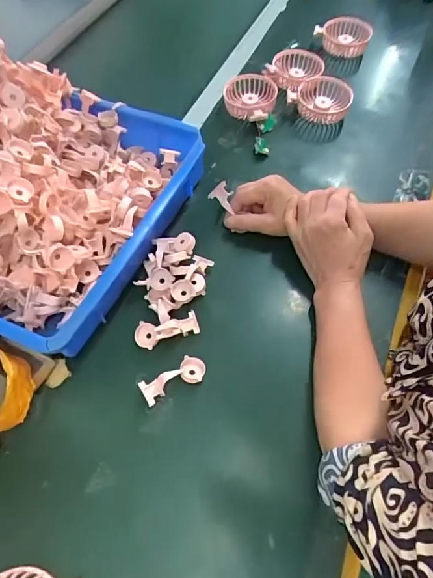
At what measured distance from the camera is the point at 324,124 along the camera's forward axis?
67.8cm

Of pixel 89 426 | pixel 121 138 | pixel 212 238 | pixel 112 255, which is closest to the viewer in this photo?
pixel 89 426

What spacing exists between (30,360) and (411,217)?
491 millimetres

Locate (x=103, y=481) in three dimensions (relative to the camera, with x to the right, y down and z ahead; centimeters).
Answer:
(-11.6, 19.8, 42.0)

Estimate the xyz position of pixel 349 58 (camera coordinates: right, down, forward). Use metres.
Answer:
(0.248, -0.430, 0.762)

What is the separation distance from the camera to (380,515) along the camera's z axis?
272 millimetres

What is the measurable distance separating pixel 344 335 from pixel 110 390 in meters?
0.270

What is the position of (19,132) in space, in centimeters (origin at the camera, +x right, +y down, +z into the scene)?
(-24.2, -19.2, 50.2)

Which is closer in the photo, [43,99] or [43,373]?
[43,373]

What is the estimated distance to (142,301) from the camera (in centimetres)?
51.9

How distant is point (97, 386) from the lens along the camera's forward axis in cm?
46.9

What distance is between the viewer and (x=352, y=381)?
42.2 cm

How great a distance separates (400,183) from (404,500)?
1.600 feet

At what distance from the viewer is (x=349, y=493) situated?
0.315 meters

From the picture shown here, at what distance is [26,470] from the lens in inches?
16.55

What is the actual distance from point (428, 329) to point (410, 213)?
0.203 meters

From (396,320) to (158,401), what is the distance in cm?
31.2

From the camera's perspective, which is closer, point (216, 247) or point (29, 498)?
point (29, 498)

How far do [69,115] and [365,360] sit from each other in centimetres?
50.9

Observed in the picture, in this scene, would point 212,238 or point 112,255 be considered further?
point 212,238

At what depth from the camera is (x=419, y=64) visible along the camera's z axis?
75.4 cm

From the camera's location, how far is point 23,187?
1.531 ft

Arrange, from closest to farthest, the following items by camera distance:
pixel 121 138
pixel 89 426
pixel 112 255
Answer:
pixel 89 426, pixel 112 255, pixel 121 138
